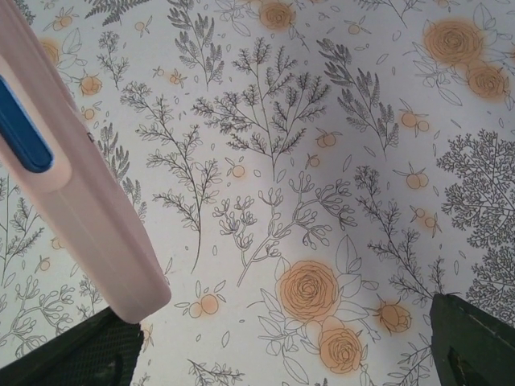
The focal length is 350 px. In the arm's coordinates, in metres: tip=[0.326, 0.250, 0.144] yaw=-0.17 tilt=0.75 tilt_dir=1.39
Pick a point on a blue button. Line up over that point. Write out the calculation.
Blue button: pixel (10, 121)
Going straight down, the gripper lands at: (291, 311)
Offset right in the image ≈ -0.050 m
Offset up in the image ≈ 0.035 m
Image right, in the arm's axes = (cos(yaw), sin(yaw)) = (cos(-0.17), sin(-0.17)) = (0.986, -0.169)
Image up, in the arm's axes = (-sin(yaw), cos(yaw)) = (0.169, 0.986)
Move = offset right * image right + offset up * image up = -0.050 * (0.986, -0.169) + 0.035 * (0.169, 0.986) = (-0.043, 0.043) m
New position = tip + move = (0.326, 0.250) + (-0.043, 0.043) = (0.283, 0.293) m
Length of the move = sqrt((-0.043)^2 + 0.043^2) = 0.061 m
Lined up before the move (within 0.02 m)? 0.061 >= 0.02, so no
